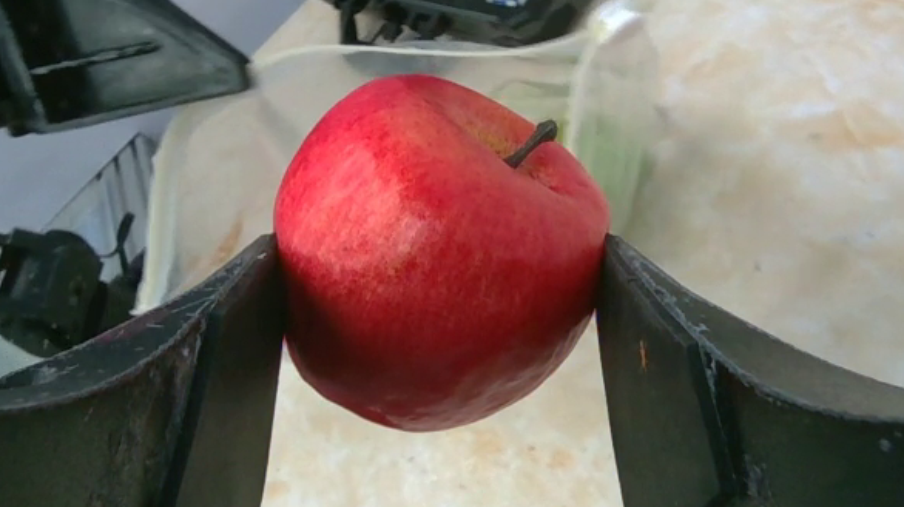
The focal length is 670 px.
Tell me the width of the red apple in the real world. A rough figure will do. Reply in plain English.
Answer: A gripper closing on the red apple needs an opening of about 7 cm.
